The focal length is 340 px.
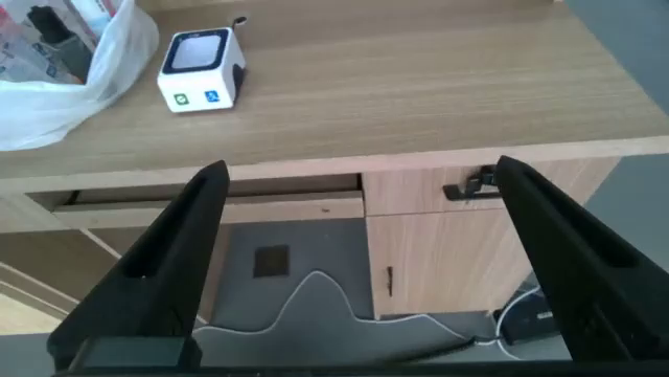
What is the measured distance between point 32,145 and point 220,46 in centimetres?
29.1

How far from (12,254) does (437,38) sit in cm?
101.0

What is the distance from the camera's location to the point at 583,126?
1.326 feet

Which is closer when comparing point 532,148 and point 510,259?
point 532,148

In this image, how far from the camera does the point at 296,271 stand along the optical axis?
1.05 metres

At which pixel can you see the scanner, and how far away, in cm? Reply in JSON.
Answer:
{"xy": [199, 68], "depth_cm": 44.9}

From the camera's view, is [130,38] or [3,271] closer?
[130,38]

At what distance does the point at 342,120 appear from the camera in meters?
0.44

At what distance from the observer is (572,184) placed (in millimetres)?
502

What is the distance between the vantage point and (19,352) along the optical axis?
0.98 metres

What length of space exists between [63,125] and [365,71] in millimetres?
442

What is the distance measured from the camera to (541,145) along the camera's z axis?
1.291ft

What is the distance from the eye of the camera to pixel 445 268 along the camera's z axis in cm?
72.5

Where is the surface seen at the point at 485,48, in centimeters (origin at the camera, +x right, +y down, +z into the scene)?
(23.2, -21.1, 51.5)

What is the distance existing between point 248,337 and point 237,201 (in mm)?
614

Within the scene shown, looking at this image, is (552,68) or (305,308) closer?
(552,68)

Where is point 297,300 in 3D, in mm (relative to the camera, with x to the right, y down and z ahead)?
(-108, 339, 1016)

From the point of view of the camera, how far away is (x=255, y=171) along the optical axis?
425 mm
